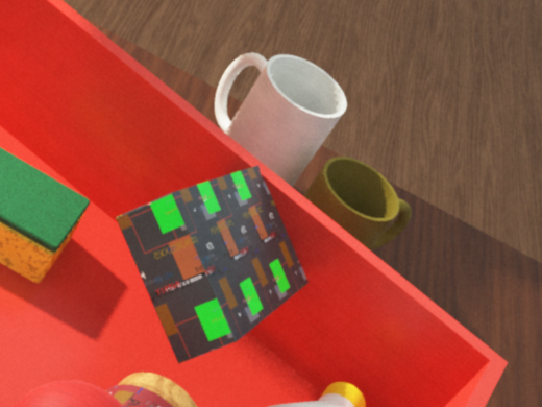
Operator: How much extra distance from the camera does pixel (56, 159) have compared with the box at (213, 260)? [centimeters] Return JSON.
Robot: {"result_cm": 21.6}
Operator: What's the camera's distance to the sponge at (3, 207)? [centimeters] Return JSON.
Robot: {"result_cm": 71.0}
Operator: Checking: how far is the mug at (279, 118) from my camera right now? [centimeters] Return JSON.
Robot: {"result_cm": 83.4}
Operator: Give me the depth of pixel (273, 306). [centimeters] Return JSON.
Robot: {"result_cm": 65.6}
Operator: the depth at pixel (181, 47)? [centimeters] Return JSON.
Robot: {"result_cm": 276.4}
Operator: Which is the far one, pixel (67, 398) or pixel (386, 370)? Return JSON.
Robot: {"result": "pixel (386, 370)"}
